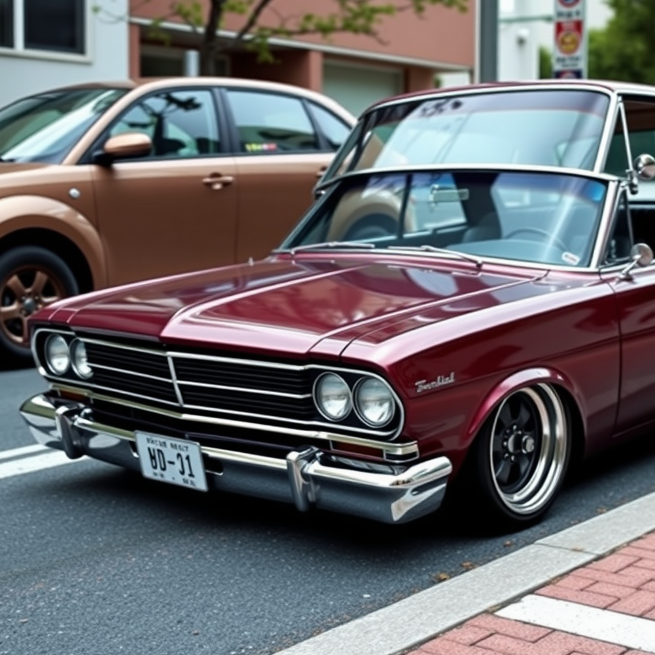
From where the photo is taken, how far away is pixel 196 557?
4526 mm

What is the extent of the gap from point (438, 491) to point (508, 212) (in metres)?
1.69

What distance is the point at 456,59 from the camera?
1087 inches

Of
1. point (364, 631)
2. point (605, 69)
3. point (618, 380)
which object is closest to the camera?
point (364, 631)

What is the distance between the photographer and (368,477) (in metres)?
4.18

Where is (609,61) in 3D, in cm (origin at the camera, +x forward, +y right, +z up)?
(4059, 897, 847)

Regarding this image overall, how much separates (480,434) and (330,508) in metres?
0.64

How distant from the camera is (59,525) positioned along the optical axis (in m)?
4.96

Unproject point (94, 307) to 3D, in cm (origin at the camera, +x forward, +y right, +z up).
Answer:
(508, -93, 8)

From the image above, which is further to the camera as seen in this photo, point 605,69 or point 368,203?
point 605,69

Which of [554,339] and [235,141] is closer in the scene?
[554,339]

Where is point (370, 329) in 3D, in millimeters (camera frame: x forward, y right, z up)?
(4340, 145, -7)

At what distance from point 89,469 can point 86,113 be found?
3.67m

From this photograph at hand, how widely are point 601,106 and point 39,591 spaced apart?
127 inches

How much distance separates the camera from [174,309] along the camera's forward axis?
15.8 ft

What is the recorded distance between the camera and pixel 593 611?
386 centimetres

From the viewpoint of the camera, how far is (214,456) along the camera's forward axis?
178 inches

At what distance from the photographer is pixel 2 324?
8222 millimetres

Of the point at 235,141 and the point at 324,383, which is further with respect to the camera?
the point at 235,141

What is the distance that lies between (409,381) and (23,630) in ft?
4.69

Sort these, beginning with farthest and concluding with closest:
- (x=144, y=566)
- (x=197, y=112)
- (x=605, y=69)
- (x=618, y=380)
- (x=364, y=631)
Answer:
(x=605, y=69) > (x=197, y=112) > (x=618, y=380) > (x=144, y=566) > (x=364, y=631)

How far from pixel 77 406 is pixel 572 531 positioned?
199 cm

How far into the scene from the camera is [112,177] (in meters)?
8.62
